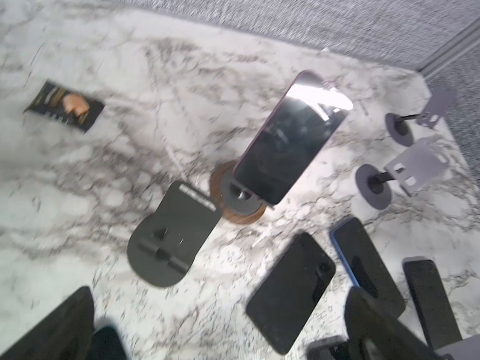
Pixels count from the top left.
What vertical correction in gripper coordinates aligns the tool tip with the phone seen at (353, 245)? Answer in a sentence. The gripper's vertical error to the phone seen at (353, 245), expressed in its own frame, is 214 mm down.
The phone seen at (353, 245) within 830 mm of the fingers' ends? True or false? True
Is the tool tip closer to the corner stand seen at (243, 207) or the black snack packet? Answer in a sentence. Comparing the corner stand seen at (243, 207) with the black snack packet, the fingertips are nearer to the corner stand.
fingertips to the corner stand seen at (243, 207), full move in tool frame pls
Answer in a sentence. In the end effector's own frame, reaching the corner stand seen at (243, 207) takes a move of 41 mm right, 140 mm down and 229 mm forward.
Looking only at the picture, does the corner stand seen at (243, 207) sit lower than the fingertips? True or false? False.
